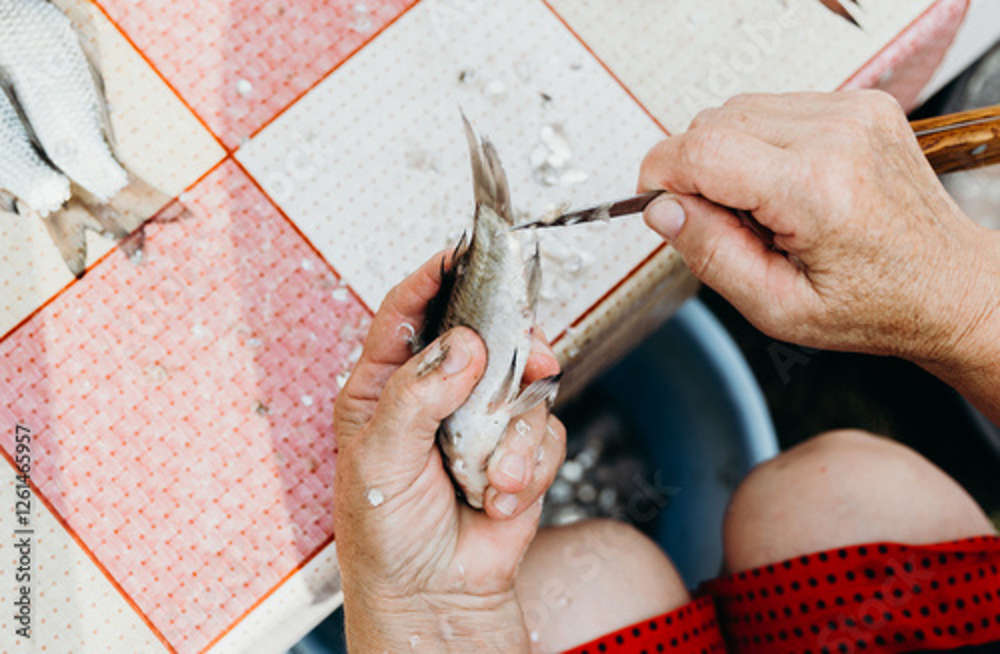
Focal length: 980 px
**Measure the fish tail near [489, 175] for me, longest side. (Unit: centimetres)**
Around 4.7 cm

**how far away is the fish tail near [489, 175] from the knife blade near [595, 213]
(Unit: centimetres)**
Around 5.5 cm

**Please tell me the depth of the knife blade near [595, 213] as seen from the camera. (Unit: centimetres)**
Around 41.9 cm

